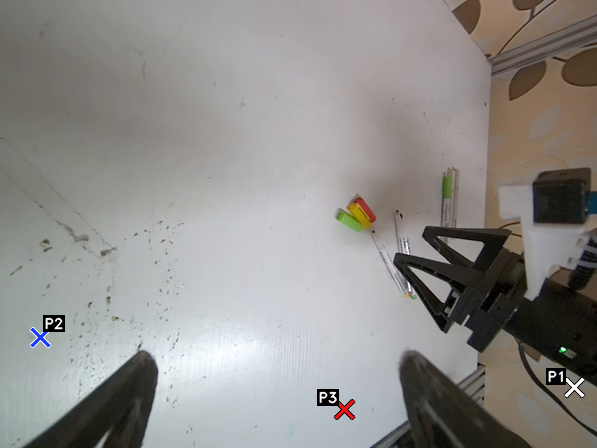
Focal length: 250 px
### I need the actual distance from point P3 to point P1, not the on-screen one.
approximately 57.8 cm

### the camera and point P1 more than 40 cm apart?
yes

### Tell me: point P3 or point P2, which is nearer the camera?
point P2

